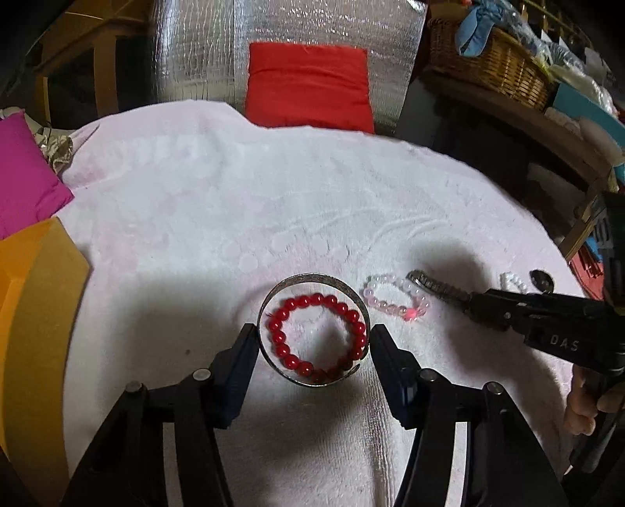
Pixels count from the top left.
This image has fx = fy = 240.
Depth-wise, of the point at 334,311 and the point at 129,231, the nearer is the point at 334,311.
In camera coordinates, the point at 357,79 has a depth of 0.598 meters.
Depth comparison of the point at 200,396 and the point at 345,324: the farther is the point at 345,324.
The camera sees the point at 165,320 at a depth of 0.142 meters.
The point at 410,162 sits 0.396 meters from the camera.
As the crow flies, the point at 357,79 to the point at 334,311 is 0.793 meters.
